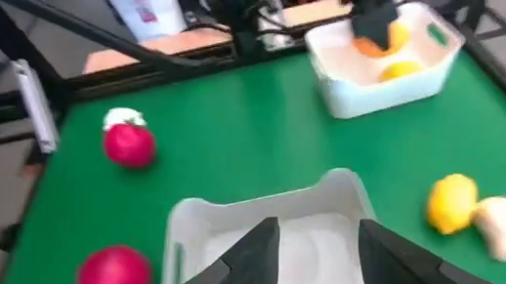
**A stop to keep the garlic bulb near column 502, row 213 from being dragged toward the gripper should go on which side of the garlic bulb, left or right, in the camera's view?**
left

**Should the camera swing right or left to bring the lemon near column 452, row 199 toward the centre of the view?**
right

